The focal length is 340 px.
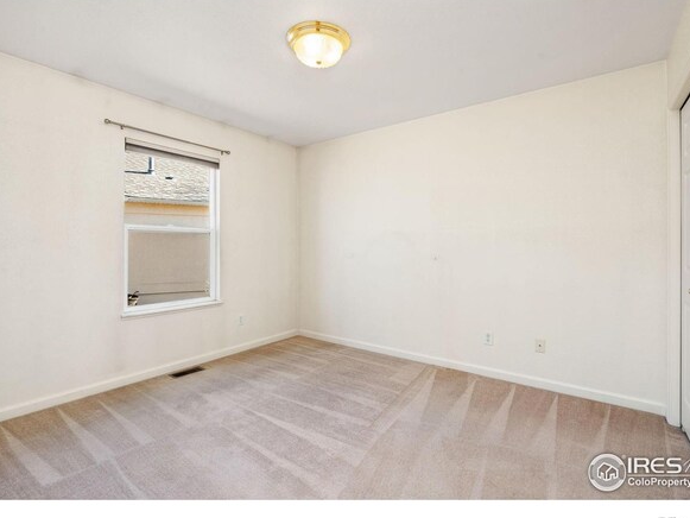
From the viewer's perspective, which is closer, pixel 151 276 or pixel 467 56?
pixel 467 56

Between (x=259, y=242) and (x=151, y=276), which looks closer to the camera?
(x=151, y=276)

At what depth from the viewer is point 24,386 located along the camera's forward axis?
8.11 feet

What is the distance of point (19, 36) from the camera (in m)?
2.20

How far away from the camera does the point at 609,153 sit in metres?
2.51

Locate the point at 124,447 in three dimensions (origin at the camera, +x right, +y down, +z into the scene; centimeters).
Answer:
(-131, 112, 205)

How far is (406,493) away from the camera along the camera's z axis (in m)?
1.61

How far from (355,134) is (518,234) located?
84.8 inches

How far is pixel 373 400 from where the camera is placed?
2647mm

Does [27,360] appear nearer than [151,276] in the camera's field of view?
Yes

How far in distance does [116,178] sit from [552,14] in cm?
336

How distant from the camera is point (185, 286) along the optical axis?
142 inches

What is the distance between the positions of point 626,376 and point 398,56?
2.86 metres

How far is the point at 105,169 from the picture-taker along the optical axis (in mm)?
2847

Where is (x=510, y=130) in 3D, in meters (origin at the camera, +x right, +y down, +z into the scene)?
(1.46, -1.14, 2.95)

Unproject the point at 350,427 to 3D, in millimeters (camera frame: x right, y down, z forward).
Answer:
(42, 1122, 2254)

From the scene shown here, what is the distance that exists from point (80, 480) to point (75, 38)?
2.61 meters

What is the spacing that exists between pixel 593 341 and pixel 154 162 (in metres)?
4.12

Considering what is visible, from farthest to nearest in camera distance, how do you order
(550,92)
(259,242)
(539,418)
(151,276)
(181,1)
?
1. (259,242)
2. (151,276)
3. (550,92)
4. (539,418)
5. (181,1)

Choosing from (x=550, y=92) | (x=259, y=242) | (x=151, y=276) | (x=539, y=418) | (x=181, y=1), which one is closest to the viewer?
(x=181, y=1)

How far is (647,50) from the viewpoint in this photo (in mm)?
2219

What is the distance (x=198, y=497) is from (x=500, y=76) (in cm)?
333

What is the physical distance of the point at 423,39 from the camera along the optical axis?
2168 millimetres
